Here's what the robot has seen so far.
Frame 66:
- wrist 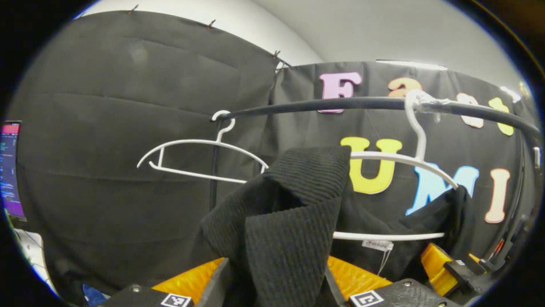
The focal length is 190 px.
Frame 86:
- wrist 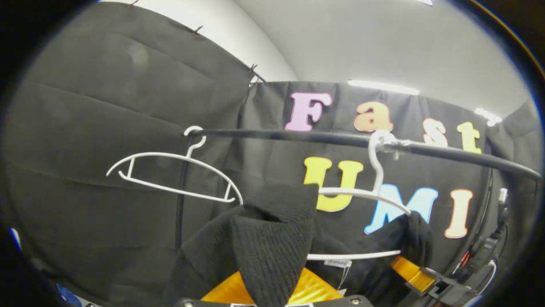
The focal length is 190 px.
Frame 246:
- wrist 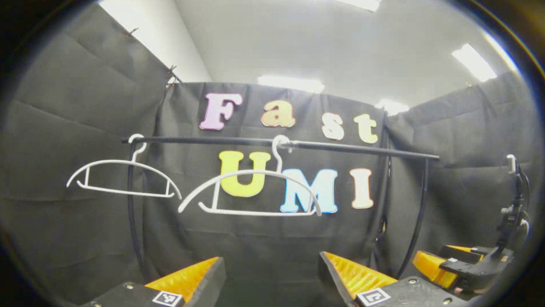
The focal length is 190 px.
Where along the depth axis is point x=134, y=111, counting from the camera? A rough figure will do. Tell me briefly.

The range from the camera to point x=134, y=111 is 91 cm.

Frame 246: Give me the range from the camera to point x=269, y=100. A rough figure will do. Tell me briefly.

From the lens, point x=269, y=100 is about 121 cm away.

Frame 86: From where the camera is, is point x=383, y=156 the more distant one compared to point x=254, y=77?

No

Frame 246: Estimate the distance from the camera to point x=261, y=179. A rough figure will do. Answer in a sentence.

The distance between the camera and point x=261, y=179 comes out to 108 cm.

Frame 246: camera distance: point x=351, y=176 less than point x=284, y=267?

No

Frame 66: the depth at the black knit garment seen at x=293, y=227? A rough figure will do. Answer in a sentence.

The distance between the camera and the black knit garment seen at x=293, y=227 comes out to 9 cm.

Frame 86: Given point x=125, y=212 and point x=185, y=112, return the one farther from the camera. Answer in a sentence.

Between point x=125, y=212 and point x=185, y=112, the more distant from the lens is point x=185, y=112.

